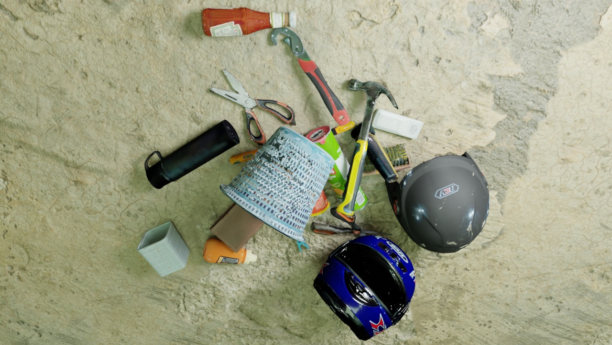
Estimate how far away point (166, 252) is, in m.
1.147
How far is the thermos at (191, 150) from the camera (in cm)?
108.7
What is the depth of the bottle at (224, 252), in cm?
122.4
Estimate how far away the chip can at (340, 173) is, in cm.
111.8
